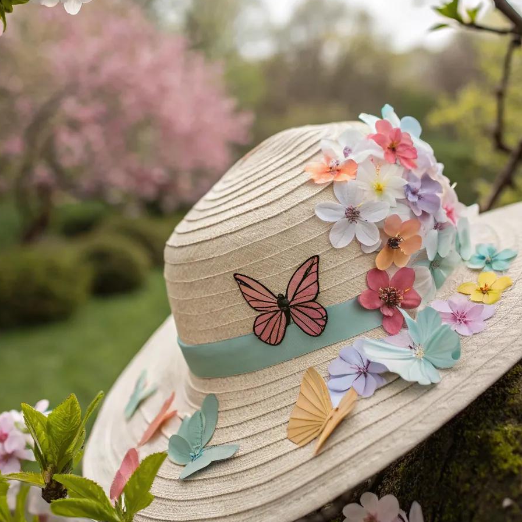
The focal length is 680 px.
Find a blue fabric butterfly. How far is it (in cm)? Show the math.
Location: (198, 440)
Edges: (184, 479), (215, 396)
Span in pixels = √((215 − 184)² + (479 − 396)²) = 89 px
Actual span ≈ 5.5 cm
Distance from the camera = focal length × actual span ÷ span in pixels = 680 × 5.5 ÷ 89 = 42.0 cm
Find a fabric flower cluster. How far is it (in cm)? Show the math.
Location: (393, 209)
Edges: (362, 113), (421, 299)
Span in pixels = √((421 − 362)² + (299 − 113)²) = 195 px
Actual span ≈ 12.4 cm
Distance from the camera = focal length × actual span ÷ span in pixels = 680 × 12.4 ÷ 195 = 43.2 cm
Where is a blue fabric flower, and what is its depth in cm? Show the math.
Location: (418, 348)
Edges: (369, 357), (458, 339)
Span in pixels = √((458 − 369)² + (357 − 339)²) = 91 px
Actual span ≈ 5.1 cm
Distance from the camera = focal length × actual span ÷ span in pixels = 680 × 5.1 ÷ 91 = 38.1 cm
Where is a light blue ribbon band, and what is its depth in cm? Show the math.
Location: (284, 351)
Edges: (188, 365), (381, 315)
Span in pixels = √((381 − 188)² + (365 − 315)²) = 199 px
Actual span ≈ 12.5 cm
Distance from the camera = focal length × actual span ÷ span in pixels = 680 × 12.5 ÷ 199 = 42.7 cm
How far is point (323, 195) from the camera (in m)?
0.432
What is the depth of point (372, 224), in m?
0.424
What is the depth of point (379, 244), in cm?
42.6
